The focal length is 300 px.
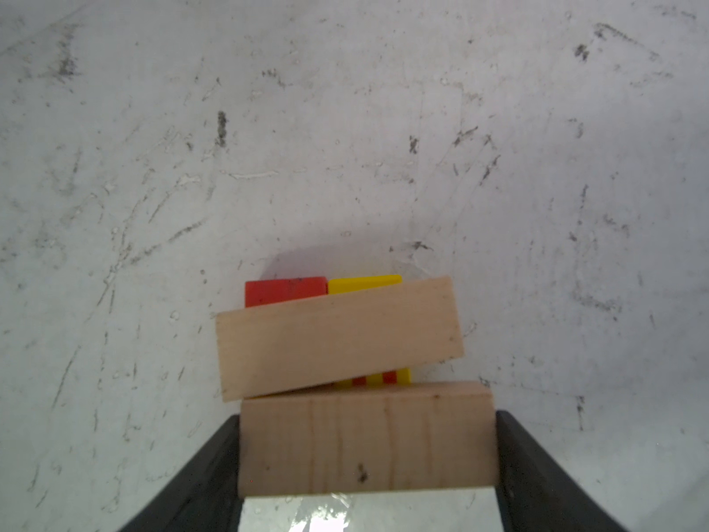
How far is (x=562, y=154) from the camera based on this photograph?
132 mm

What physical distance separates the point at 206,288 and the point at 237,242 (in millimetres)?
21

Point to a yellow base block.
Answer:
[363,284]

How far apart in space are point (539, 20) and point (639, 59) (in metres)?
0.052

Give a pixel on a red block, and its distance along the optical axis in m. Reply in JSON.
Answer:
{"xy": [284, 291], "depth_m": 0.110}

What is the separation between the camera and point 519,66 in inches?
5.37

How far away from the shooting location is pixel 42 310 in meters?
0.123

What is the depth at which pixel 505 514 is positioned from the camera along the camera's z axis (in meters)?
0.083

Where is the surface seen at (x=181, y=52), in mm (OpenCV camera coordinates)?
(-77, -89, 135)

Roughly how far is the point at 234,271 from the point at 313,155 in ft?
0.186

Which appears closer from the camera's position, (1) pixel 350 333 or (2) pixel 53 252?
(1) pixel 350 333

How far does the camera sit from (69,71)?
0.133 metres

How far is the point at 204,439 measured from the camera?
0.118 metres

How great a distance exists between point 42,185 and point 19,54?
5.8 centimetres

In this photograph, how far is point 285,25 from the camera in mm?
137

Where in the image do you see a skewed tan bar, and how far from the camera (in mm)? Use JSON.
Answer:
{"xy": [337, 338], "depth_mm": 94}

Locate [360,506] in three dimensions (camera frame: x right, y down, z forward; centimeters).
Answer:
(0.2, 8.5, 11.6)

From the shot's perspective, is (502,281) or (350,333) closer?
(350,333)

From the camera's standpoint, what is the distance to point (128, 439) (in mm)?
118
